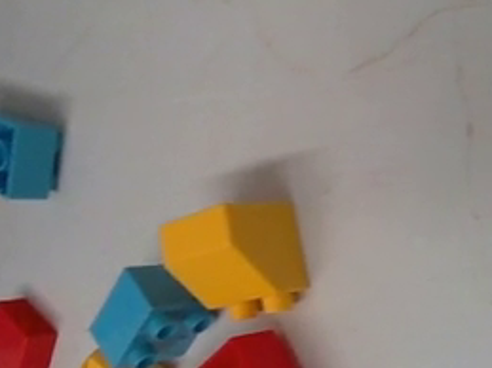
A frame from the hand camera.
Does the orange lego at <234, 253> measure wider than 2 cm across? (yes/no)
Yes.
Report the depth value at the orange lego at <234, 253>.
21.9 cm.
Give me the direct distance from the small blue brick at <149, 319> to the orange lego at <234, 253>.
4.5 cm.
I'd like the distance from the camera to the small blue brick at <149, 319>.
24.3 cm.
